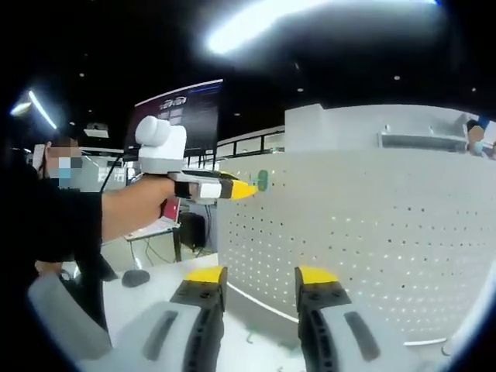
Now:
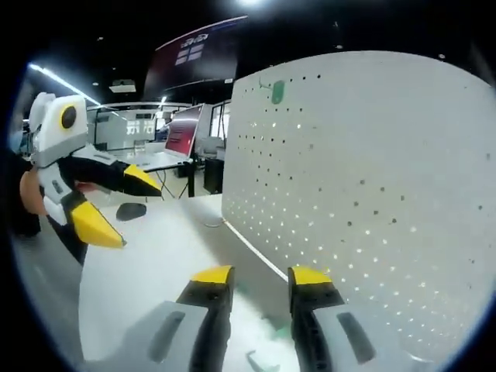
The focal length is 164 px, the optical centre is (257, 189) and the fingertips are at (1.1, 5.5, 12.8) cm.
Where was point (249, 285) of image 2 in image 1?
[258, 325]
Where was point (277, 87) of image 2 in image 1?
[261, 176]
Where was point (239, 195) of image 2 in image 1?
[235, 252]
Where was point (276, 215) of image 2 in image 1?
[271, 265]
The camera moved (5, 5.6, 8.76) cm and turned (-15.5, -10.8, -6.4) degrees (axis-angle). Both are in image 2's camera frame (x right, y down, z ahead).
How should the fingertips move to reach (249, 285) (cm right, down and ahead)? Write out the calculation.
In image 1: (258, 325)
Lens distortion: too large to triangulate
Depth: about 24.3 cm
Right of the camera: about -1.4 cm
Down from the camera: about 16.2 cm
From the fingertips = (right, down, depth) - fingertips = (-1.4, 16.2, 24.3) - (1.1, 5.5, 12.8) = (-2.5, 10.7, 11.5) cm
Is that point where the fingertips would close? no
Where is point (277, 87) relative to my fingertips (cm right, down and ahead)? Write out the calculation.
In image 1: (261, 176)
Lens distortion: too large to triangulate
Depth: about 23.4 cm
Right of the camera: about 3.3 cm
Down from the camera: about -17.2 cm
From the fingertips = (right, down, depth) - fingertips = (3.3, -17.2, 23.4) - (1.1, 5.5, 12.8) = (2.2, -22.7, 10.6) cm
Is that point where the fingertips would close? no
